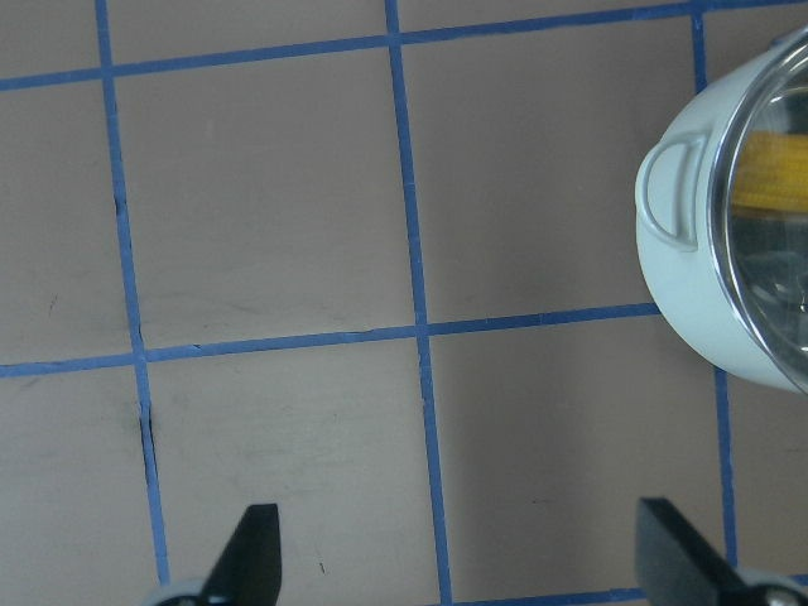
Relative to my fingertips, how far to the side is the pot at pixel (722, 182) (cm)?
right by 17.1
What's the spacing between the jaw tips and the corn (cm)? Number only.
34.0
Compute the depth of the pot in camera coordinates. Use cm. Number only.
34.0
With depth held fixed, what translation aligns the gripper with the lid (cm)?
right by 23.2, then up by 9.2
